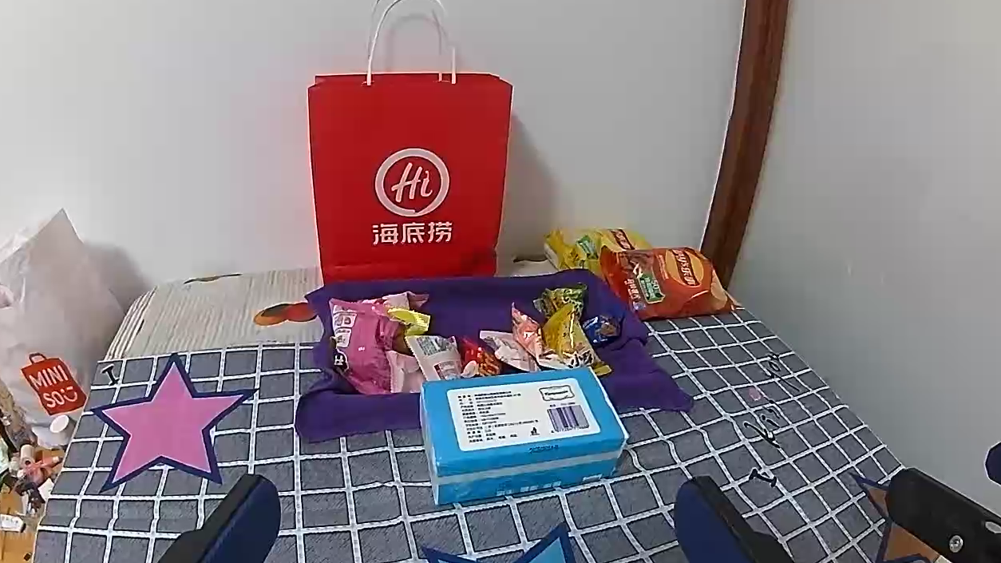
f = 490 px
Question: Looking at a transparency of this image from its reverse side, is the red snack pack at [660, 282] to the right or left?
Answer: Left.

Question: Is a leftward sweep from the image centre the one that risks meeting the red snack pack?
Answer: No.

